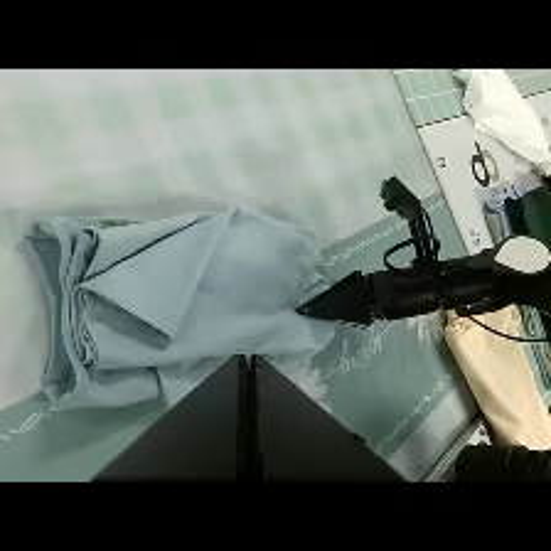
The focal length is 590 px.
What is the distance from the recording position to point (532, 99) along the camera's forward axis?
131.2 centimetres

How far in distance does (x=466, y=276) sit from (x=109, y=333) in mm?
357

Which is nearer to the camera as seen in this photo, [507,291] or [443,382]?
[507,291]

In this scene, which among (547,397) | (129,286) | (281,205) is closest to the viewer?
(129,286)

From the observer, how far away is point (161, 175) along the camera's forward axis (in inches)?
22.97

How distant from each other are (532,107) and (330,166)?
781mm

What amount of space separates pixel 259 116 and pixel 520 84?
85.0 cm

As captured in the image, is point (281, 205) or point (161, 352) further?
point (281, 205)

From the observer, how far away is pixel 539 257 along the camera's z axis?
57.5 centimetres

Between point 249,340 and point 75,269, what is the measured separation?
0.621 ft

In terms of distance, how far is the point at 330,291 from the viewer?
63.0 cm

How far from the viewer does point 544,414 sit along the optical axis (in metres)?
0.861

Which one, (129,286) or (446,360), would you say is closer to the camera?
(129,286)

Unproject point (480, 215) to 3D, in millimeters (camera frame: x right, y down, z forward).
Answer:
(378, -118, 996)

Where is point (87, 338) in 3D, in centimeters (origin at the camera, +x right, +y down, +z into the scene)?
(-14.1, 4.4, 49.2)

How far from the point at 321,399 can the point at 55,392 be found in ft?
0.970

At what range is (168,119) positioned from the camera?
1.993ft

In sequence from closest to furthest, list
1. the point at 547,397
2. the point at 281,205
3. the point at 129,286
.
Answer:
the point at 129,286
the point at 281,205
the point at 547,397

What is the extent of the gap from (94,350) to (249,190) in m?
0.263

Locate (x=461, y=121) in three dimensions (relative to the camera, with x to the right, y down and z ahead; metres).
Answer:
(0.360, -0.288, 1.038)

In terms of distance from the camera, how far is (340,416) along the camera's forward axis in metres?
0.661

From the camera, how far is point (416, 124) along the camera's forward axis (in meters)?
0.937

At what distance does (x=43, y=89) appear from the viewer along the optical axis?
523mm
